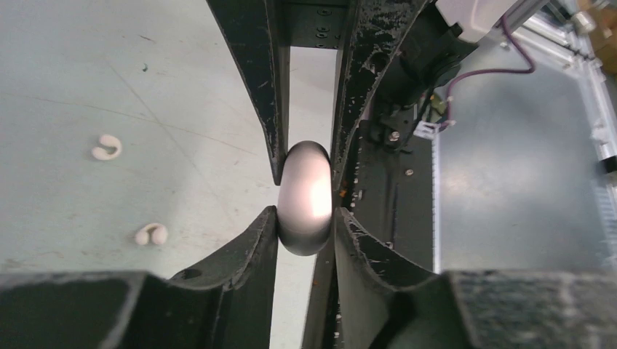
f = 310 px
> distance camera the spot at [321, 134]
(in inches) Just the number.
16.5
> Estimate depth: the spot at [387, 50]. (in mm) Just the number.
114
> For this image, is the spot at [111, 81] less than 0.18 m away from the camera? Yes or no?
no
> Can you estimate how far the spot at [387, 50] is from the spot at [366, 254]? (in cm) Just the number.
7.4
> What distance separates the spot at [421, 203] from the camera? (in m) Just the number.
0.422
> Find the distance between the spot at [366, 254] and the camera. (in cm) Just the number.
8.8
